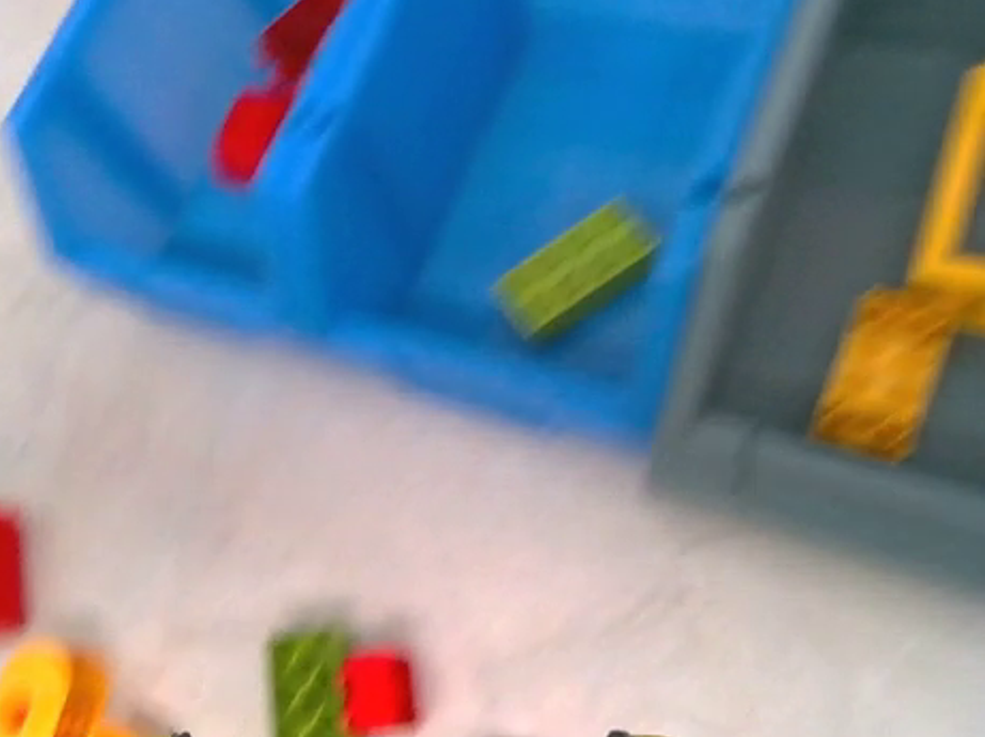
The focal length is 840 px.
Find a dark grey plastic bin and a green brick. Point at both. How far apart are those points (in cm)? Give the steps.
Dark grey plastic bin: pixel (896, 22), depth ≈ 35.1 cm
Green brick: pixel (601, 257), depth ≈ 35.8 cm
Difference in the image plane ≈ 15.8 cm
Depth difference = 35.8 − 35.1 = 0.7 cm
Total distance = √(difference in the image plane² + depth difference²) = √(15.8² + 0.7²) = 15.8 cm
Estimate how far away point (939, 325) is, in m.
0.31
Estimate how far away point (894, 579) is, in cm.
30.7
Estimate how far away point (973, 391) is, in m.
0.31
